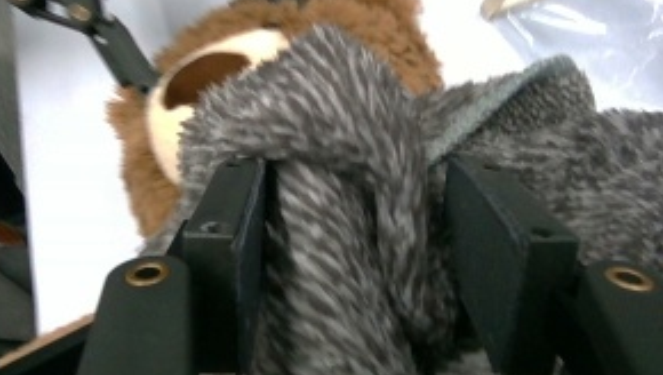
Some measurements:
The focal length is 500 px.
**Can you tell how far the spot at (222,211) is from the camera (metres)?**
The depth is 0.073 m.

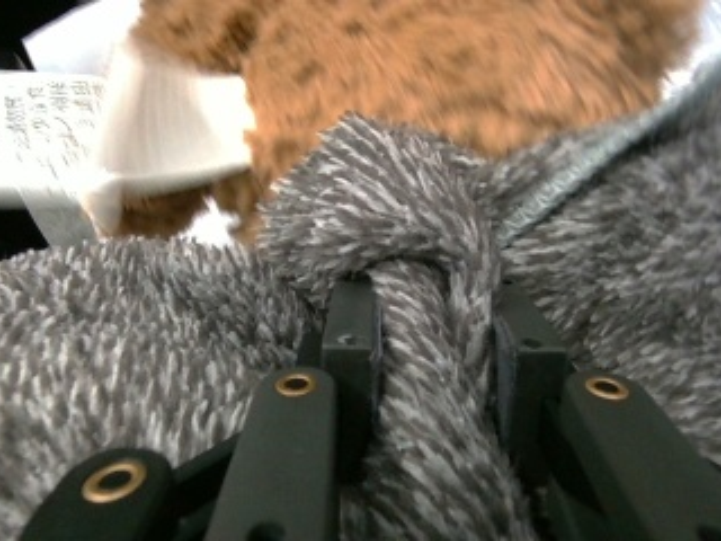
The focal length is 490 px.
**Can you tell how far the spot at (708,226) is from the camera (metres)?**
The depth is 0.097 m.

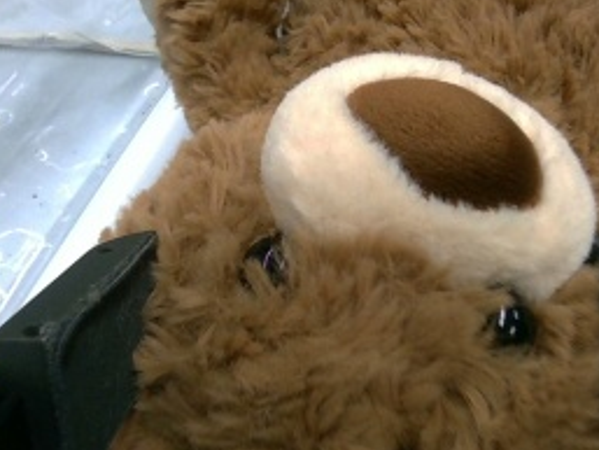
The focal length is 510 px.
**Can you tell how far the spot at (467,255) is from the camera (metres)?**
The depth is 0.069 m.

